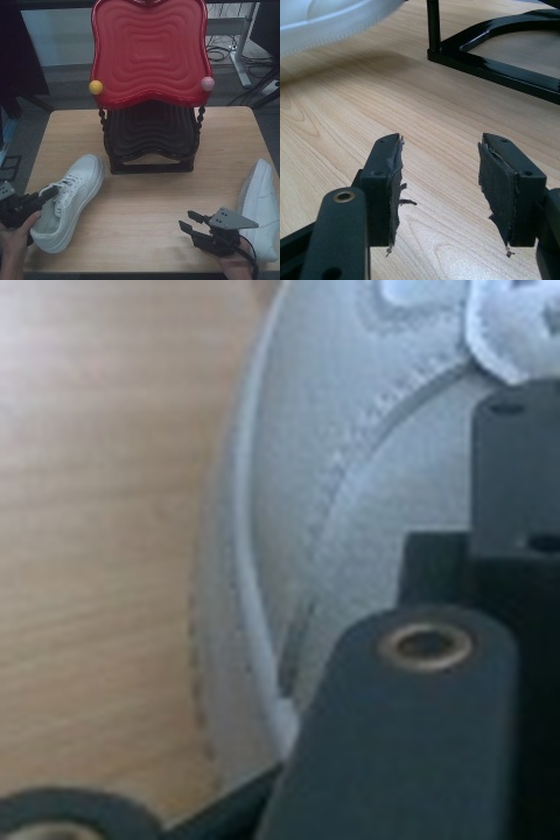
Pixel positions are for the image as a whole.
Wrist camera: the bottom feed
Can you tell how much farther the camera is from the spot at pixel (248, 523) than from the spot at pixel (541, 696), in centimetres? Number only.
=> 6.7
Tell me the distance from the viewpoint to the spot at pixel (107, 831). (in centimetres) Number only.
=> 6.7
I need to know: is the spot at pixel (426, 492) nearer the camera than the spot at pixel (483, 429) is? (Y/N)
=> N.
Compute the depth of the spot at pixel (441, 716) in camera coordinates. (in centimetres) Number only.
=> 7.0
